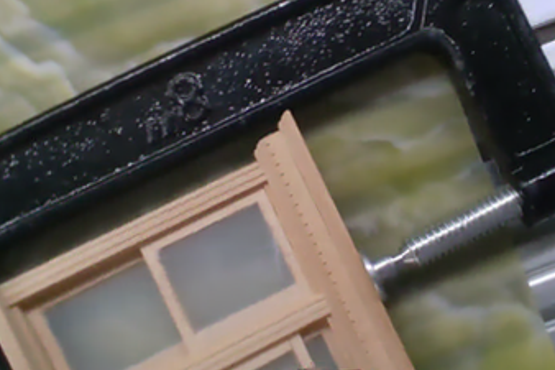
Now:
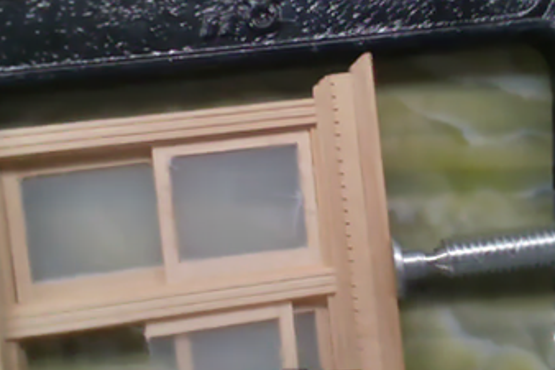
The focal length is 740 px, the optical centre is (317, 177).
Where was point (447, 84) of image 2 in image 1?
[365, 108]
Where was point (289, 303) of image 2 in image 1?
[297, 334]
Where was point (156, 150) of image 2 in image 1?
[144, 248]
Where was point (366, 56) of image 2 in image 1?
[287, 113]
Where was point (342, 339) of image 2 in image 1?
[350, 349]
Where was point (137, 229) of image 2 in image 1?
[152, 318]
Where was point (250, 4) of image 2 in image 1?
[180, 103]
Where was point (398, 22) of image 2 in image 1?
[305, 74]
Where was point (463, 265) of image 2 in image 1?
[426, 254]
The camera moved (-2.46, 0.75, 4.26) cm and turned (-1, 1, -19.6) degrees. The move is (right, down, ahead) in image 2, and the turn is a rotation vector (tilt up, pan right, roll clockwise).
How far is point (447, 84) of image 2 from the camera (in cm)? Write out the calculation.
Same point in image 1: (365, 108)
Lens distortion: small
Corrected for the turn = (365, 108) rotated by (1, -1, 19.6) degrees = (375, 113)
Shift in x = 375 − 447 = -72 px
Pixels from centre = 375 − 317 = 58 px
Depth = (focal length × move right − pixels from centre × move ahead) ÷ shift = (740 × (-2.46) − 58 × 4.26) ÷ (-72) = (-1820.4 − 247.08) ÷ (-72) = -2067.48 ÷ (-72) = 28.7 cm
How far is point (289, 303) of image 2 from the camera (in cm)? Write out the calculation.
Same point in image 1: (297, 334)
Lens distortion: small
Corrected for the turn = (297, 334) rotated by (1, -1, 19.6) degrees = (235, 303)
Shift in x = 235 − 289 = -54 px
Pixels from centre = 235 − 317 = -82 px
Depth = (focal length × move right − pixels from centre × move ahead) ÷ shift = (740 × (-2.46) − (-82) × 4.26) ÷ (-54) = (-1820.4 − (-349.32)) ÷ (-54) = -1471.08 ÷ (-54) = 27.2 cm
